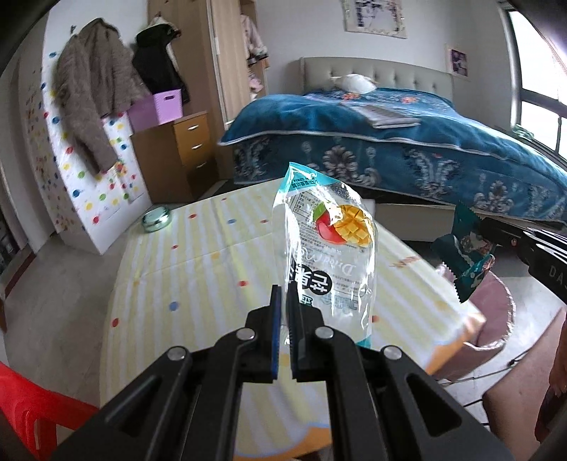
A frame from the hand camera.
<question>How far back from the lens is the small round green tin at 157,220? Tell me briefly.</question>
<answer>38.3cm, roughly.</answer>
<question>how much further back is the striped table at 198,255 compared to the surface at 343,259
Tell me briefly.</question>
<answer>It's 16.4cm deeper.</answer>
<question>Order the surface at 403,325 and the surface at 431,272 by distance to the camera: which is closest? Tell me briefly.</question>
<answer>The surface at 403,325 is closer.</answer>
